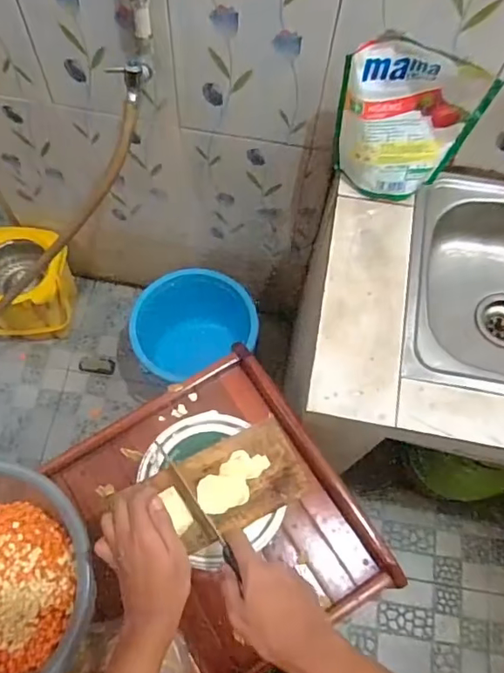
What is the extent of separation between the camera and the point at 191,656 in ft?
2.260

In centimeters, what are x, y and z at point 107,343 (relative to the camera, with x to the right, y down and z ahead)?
(-43.8, 2.5, 155.4)

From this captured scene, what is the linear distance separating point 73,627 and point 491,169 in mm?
941

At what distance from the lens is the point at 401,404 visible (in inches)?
30.92

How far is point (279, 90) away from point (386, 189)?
0.239 metres

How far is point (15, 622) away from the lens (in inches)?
25.53

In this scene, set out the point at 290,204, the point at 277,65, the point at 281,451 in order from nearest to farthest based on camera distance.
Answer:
the point at 281,451
the point at 277,65
the point at 290,204

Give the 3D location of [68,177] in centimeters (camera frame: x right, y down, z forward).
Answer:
(-40.9, -34.9, 116.2)

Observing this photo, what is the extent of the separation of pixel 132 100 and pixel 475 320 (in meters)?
0.697

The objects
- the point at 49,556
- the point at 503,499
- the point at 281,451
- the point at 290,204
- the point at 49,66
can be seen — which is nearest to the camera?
the point at 281,451

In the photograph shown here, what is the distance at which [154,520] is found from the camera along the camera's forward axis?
0.496 m

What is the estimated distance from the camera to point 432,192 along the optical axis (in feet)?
3.045

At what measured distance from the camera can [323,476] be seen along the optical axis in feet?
2.621

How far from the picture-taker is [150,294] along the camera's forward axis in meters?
1.260

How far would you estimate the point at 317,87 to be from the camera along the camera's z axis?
34.30 inches

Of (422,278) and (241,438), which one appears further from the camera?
(422,278)

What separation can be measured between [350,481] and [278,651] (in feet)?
3.096

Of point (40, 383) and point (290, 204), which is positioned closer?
point (290, 204)

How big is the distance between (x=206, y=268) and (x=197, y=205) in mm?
167

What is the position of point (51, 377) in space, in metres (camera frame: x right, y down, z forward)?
(-0.579, 0.121, 1.460)

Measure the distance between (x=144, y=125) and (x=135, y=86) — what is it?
19.7cm

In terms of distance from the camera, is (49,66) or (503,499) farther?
(503,499)

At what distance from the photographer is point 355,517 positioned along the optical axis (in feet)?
2.523
